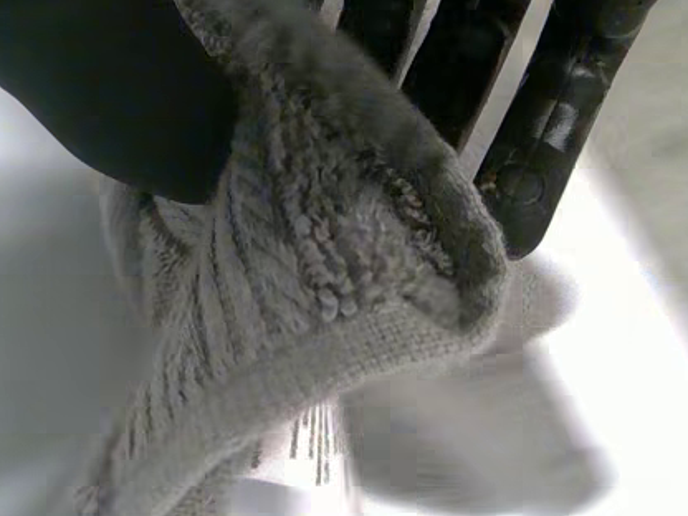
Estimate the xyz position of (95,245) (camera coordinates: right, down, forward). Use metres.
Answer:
(-0.131, -0.007, 0.336)

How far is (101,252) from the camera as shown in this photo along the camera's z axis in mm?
337

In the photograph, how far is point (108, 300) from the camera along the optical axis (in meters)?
0.33

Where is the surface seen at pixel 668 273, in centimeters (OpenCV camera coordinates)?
(30.0, 1.4, 62.1)

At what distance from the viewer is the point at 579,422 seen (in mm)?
450

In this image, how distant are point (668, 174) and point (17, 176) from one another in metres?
0.54

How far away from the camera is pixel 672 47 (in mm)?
579

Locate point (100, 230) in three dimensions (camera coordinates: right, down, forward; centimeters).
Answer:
(-13.0, -1.5, 34.1)

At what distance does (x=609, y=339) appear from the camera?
51.6 centimetres

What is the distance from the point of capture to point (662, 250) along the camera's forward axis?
61.9 centimetres

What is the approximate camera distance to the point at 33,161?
33.1 centimetres

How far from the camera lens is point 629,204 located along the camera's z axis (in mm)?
627

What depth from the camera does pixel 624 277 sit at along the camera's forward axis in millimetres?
574
